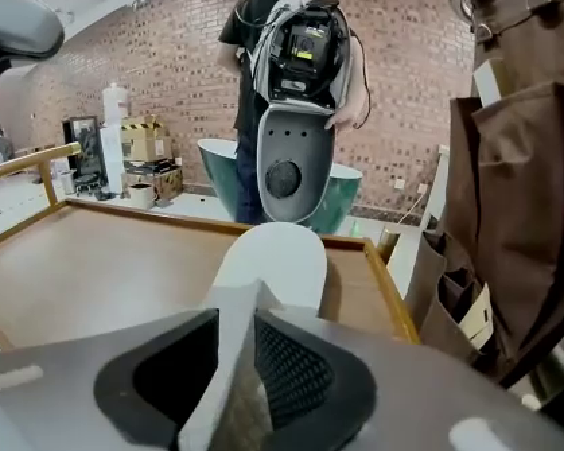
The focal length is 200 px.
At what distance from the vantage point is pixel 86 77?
1532 millimetres

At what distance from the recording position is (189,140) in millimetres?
1914

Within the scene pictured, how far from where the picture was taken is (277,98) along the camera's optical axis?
59.7cm

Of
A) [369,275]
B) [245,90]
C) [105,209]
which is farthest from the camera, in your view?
[245,90]

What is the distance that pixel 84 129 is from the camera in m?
1.68

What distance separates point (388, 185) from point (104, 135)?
3.08 metres

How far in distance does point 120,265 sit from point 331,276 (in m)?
0.26

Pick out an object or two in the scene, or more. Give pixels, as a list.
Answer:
- slipper [272, 255]

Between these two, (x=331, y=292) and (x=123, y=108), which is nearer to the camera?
(x=331, y=292)

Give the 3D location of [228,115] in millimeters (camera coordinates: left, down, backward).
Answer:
(492, -1086, -1762)

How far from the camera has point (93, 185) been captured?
1901 mm

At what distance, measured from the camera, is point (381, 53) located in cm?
136.2

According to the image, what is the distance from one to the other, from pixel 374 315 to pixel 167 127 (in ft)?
8.01

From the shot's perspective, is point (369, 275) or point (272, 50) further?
point (272, 50)

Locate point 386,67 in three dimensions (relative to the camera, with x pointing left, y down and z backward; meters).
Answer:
(-0.968, -1.296, -1.418)

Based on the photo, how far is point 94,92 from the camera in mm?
1645

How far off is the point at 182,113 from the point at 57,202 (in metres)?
1.97

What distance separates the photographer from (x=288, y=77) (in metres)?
0.65
